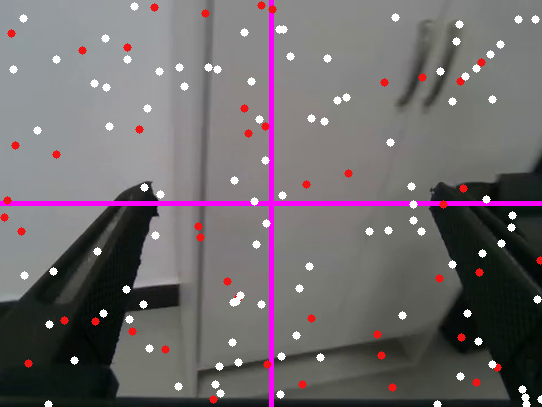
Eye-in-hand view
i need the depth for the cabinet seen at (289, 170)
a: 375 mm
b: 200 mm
a
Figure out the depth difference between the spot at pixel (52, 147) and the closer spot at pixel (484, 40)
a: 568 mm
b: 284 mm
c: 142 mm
c
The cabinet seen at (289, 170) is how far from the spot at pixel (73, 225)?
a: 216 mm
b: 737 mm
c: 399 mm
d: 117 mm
c
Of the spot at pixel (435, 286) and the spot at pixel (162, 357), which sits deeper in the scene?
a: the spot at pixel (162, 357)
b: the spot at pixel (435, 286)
a
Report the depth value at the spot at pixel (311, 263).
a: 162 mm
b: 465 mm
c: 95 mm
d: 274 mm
b
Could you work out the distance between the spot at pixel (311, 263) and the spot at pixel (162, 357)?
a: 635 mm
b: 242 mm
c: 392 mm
c
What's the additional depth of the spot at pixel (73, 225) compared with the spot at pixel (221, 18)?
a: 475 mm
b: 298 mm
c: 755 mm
b
